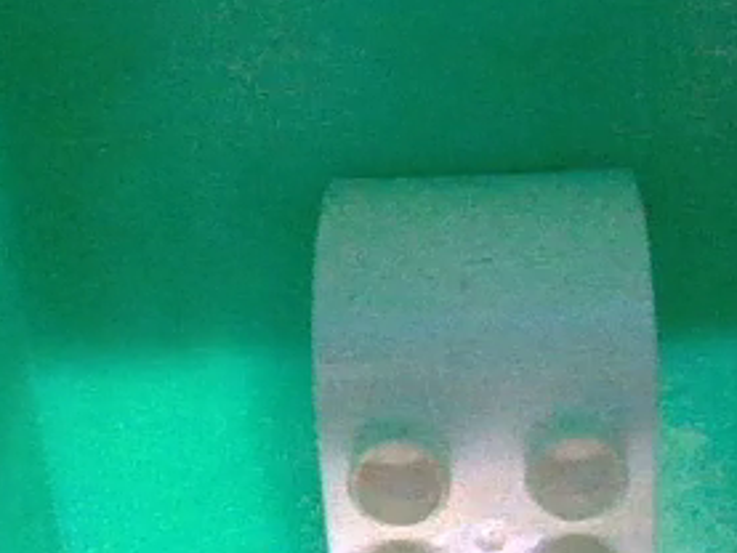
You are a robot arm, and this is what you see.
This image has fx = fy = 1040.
Estimate how far from the lens the point at [578, 118] is. In cm, please. Tell me briefly.
Answer: Maybe 10.7 cm.
Give the depth of the point at [562, 126] relative to the camera. In cm, please. Tell me briefly.
Answer: Somewhere near 10.8 cm.
what is the distance from camera to the point at [216, 525] minus the distance to the point at [424, 299]
In cm, please. Answer in a sentence.
Answer: The point at [216, 525] is 2.9 cm farther back.
how far is it the point at [424, 299] to the point at [490, 86]
In cm, please. Tell me briefly.
Answer: About 2.6 cm, straight-line.
From where this photo was taken, how far away is the point at [490, 86] in cm? Answer in a sentence.
Answer: It's roughly 10.7 cm from the lens.
From where this photo was taken, how far away is the point at [142, 229] in cm? Answer in a sentence.
Answer: I'd estimate 11.4 cm.
Estimate the camera's range to the point at [174, 203]. In cm, please. Tell me briefly.
Answer: Depth: 11.3 cm.
Between the point at [578, 118] and the point at [174, 203], how far is it in cm? Tell me briefly.
Answer: ~4.4 cm
